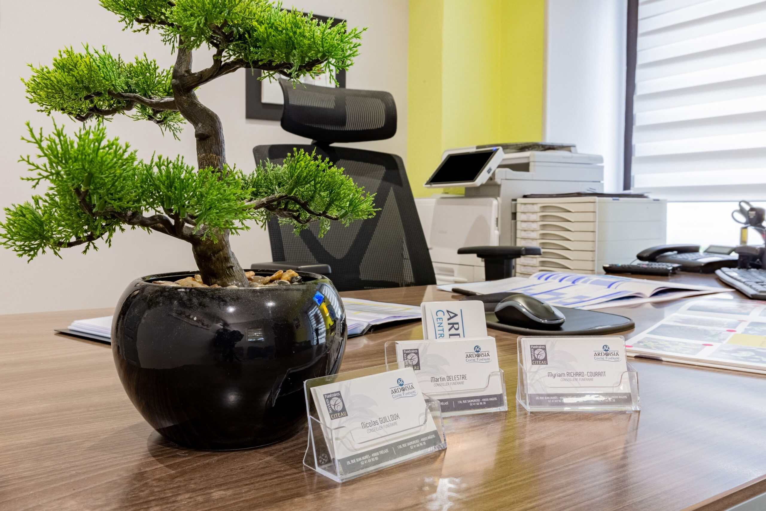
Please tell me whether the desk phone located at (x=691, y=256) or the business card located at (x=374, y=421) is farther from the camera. The desk phone, I'd say.
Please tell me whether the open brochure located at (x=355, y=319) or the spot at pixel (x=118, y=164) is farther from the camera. The open brochure located at (x=355, y=319), I'd say.
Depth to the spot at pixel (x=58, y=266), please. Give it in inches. About 93.6 in.
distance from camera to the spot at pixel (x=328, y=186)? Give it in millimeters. Depth: 633 mm.
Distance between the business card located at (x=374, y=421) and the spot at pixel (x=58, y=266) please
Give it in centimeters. It comes to 202.0 cm.
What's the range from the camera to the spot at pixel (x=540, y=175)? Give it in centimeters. About 229.5 cm.
